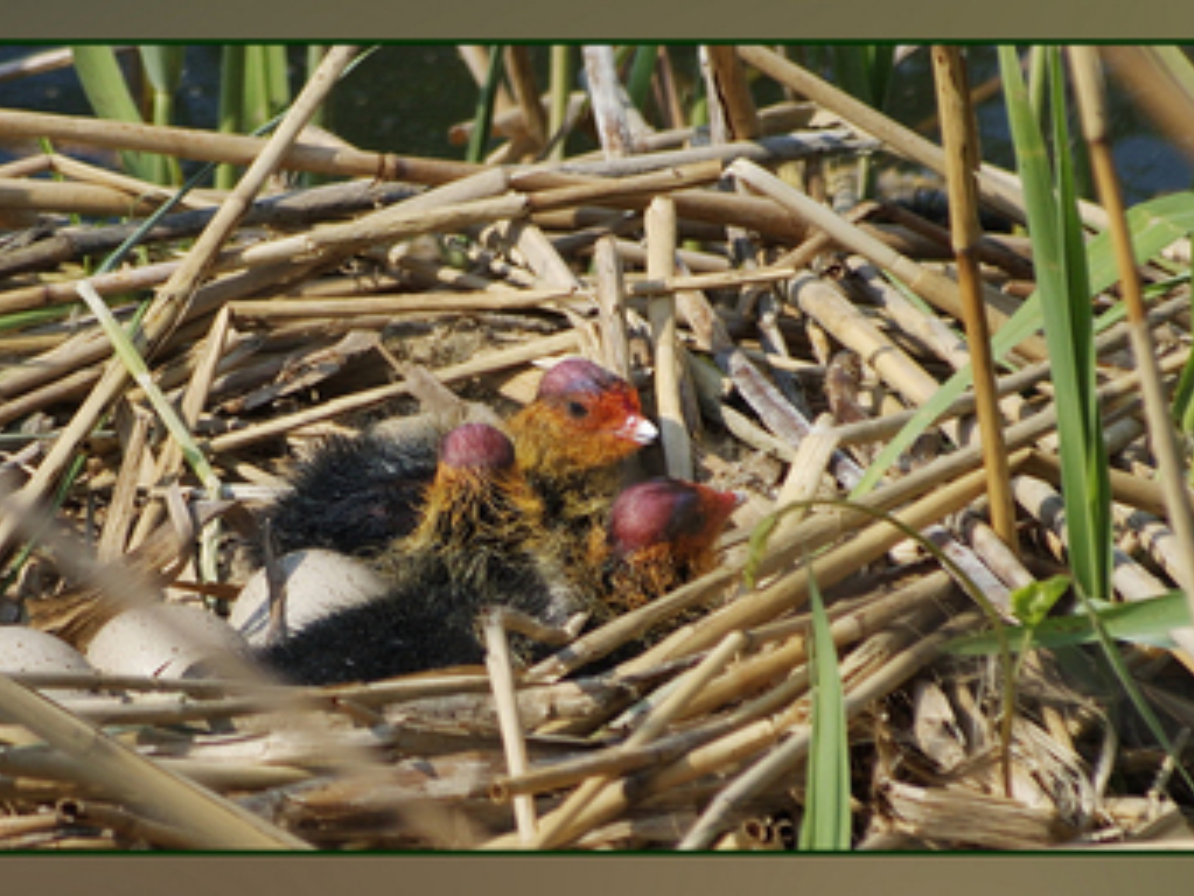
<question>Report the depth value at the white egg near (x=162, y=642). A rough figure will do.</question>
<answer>31 in</answer>
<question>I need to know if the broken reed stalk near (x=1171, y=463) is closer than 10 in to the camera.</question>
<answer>No</answer>
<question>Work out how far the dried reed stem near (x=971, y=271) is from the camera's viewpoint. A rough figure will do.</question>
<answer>28 in</answer>
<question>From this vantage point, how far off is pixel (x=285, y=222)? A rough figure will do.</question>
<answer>38 in</answer>
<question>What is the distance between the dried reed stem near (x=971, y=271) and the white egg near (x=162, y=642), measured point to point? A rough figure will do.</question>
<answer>12 in</answer>
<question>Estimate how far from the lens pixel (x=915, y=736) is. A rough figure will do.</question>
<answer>30 in</answer>
